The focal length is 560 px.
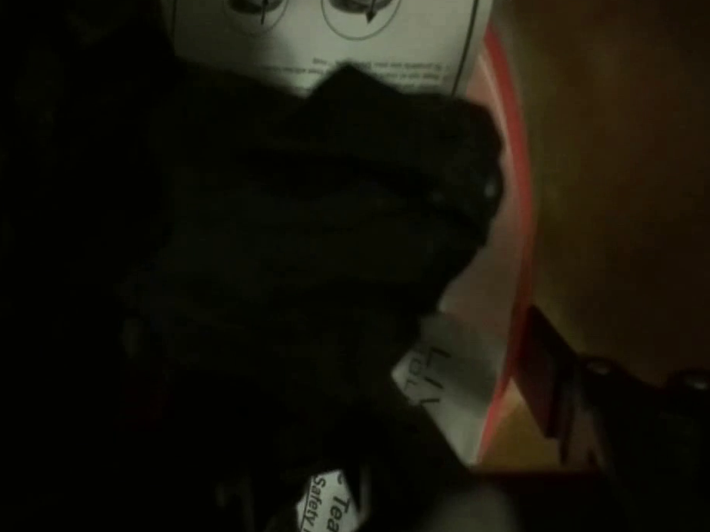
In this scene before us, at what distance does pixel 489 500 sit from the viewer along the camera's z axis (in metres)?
0.077

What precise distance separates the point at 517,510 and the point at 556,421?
0.195 feet

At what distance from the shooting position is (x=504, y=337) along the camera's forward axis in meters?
0.159

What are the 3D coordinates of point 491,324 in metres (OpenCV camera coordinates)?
(0.038, 0.016, 0.158)

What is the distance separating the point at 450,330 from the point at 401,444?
0.233 feet

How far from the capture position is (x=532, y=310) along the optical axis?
0.161 meters

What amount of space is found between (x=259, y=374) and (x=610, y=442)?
0.216 feet

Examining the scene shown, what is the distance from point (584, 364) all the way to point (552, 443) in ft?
0.158

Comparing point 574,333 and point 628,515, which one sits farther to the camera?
point 574,333

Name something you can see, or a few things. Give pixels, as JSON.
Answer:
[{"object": "label", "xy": [328, 510]}, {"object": "card", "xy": [331, 46]}, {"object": "red-edged curve", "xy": [520, 164]}]

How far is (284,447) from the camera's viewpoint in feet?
0.372

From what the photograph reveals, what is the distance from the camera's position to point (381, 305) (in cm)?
12.6

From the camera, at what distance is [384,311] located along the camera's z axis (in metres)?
0.127

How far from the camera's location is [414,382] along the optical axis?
0.533ft

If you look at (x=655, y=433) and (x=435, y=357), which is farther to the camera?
(x=435, y=357)

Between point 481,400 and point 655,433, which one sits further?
point 481,400

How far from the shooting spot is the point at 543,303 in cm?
16.7

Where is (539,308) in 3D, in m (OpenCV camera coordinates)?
(0.055, 0.013, 0.168)
